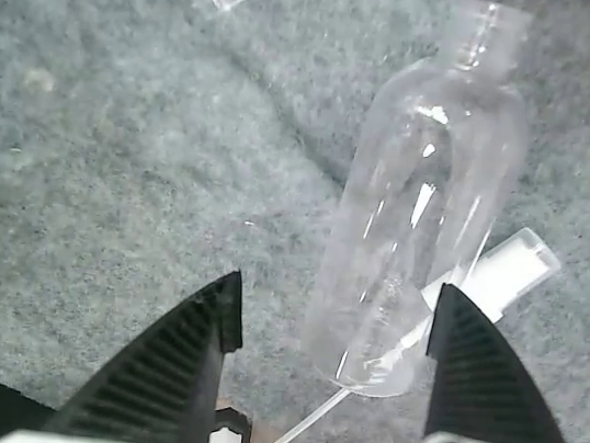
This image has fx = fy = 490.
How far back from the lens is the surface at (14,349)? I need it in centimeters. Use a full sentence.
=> Along the camera's viewing axis, the surface at (14,349) is 20.5 cm out.
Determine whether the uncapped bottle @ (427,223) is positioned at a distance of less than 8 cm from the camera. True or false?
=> false
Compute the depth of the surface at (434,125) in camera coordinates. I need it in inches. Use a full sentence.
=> From where the picture was taken, the surface at (434,125) is about 5.9 in away.
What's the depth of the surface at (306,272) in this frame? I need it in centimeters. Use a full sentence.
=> Along the camera's viewing axis, the surface at (306,272) is 18.1 cm out.
